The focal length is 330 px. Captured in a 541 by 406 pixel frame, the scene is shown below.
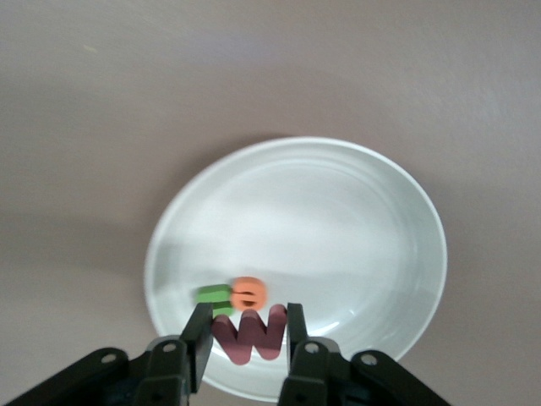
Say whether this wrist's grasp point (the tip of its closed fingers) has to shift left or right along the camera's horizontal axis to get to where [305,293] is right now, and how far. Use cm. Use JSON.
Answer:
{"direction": "right", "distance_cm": 3.5}

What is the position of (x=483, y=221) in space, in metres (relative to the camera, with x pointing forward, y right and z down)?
(0.239, 0.155, 0.012)

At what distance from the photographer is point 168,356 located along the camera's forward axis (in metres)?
0.11

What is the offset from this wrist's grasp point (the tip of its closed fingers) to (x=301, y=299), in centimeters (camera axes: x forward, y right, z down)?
(7.7, 3.2, 1.1)

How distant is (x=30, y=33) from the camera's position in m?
0.18

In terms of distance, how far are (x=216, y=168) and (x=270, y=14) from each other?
9.3cm

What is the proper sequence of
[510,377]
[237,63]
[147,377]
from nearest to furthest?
[147,377]
[237,63]
[510,377]

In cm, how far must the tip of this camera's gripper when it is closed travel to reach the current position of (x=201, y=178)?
8.3

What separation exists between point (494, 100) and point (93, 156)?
0.26 meters

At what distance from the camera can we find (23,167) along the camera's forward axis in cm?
20.0

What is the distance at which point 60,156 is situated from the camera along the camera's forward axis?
7.87 inches

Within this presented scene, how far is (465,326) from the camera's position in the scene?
0.876 ft

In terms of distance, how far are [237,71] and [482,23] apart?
0.495 feet

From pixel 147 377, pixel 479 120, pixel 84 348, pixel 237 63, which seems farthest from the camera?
pixel 84 348

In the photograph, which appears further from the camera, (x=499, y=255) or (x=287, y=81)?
(x=499, y=255)

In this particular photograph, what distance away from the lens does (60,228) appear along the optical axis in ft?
0.70

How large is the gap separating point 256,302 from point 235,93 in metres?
0.14

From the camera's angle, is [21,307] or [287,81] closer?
[287,81]

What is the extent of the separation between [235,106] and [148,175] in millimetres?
70

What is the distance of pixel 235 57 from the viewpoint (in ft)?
0.63

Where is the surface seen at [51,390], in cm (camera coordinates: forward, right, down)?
(9.5, -6.5, 5.4)

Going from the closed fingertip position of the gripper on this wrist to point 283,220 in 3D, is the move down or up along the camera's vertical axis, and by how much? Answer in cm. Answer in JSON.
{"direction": "up", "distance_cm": 4.9}

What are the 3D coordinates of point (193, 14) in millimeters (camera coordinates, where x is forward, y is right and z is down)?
(182, -45, -107)

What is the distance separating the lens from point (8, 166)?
0.20 m

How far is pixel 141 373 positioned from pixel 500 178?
0.819 ft

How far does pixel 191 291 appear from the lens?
0.23 meters
